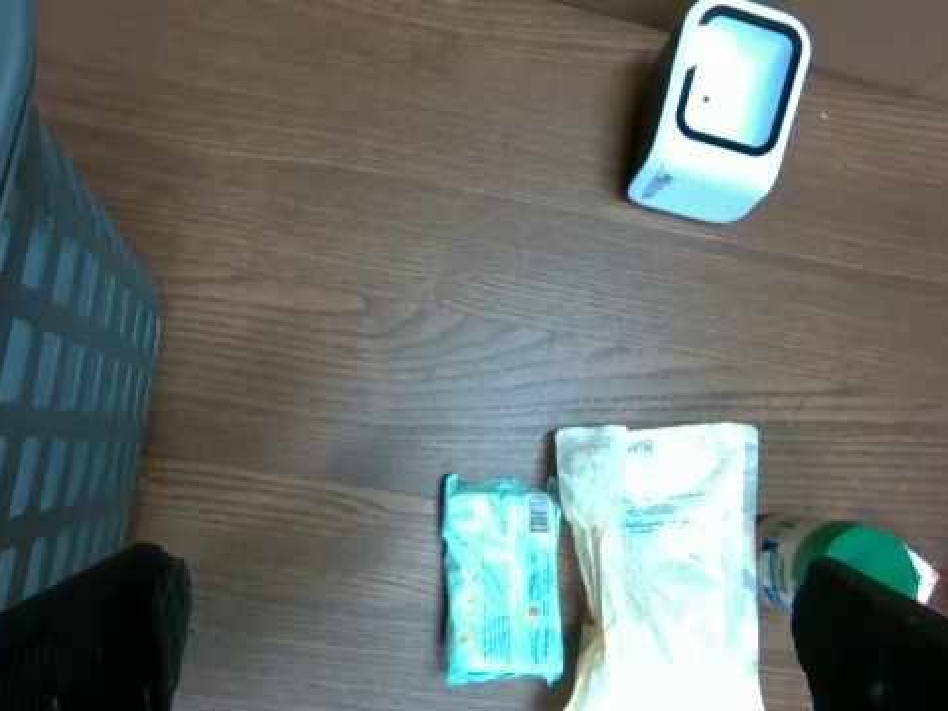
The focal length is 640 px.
The alignment correction needed for the grey basket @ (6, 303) in the end effector's frame is 140 mm left and 5 mm up.
The left/right gap between the gripper fingers and the teal packet @ (504, 516) measures 11 mm right.
Looking down the gripper's axis, the fingertips are behind the teal packet @ (504, 516) by 247 mm.
